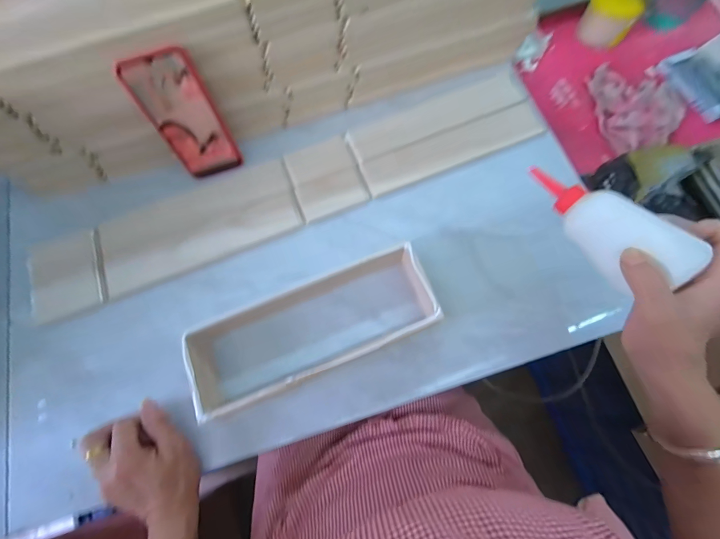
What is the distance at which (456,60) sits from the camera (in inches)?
18.95

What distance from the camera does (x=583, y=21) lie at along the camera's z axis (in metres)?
0.535

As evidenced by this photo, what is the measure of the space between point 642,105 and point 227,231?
62.3cm

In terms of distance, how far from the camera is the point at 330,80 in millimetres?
471

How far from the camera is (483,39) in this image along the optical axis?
46.0 cm

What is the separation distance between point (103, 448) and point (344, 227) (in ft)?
1.203

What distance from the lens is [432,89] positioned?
50.9 cm

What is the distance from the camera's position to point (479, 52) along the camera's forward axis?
47.0 cm

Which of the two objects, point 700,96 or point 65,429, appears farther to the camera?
point 700,96

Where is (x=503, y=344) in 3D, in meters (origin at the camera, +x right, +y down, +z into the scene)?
(0.178, 0.094, 0.406)

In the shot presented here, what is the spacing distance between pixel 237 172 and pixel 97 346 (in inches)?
11.89

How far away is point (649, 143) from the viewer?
0.478 m

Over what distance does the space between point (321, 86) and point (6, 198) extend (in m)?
0.509

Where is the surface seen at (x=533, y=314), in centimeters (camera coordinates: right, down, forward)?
(22.1, 5.8, 41.7)

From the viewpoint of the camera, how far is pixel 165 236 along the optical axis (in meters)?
0.460

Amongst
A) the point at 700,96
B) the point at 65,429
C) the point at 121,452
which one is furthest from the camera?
the point at 700,96

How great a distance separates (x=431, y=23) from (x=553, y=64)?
0.806 ft

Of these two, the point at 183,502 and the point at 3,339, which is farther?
the point at 3,339

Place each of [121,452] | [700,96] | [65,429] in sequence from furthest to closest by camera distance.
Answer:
[700,96]
[65,429]
[121,452]

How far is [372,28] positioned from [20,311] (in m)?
0.616

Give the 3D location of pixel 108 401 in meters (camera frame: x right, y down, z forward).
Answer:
(-0.316, 0.166, 0.411)

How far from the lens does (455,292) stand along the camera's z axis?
0.424 m

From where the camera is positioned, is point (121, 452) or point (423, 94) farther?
point (423, 94)
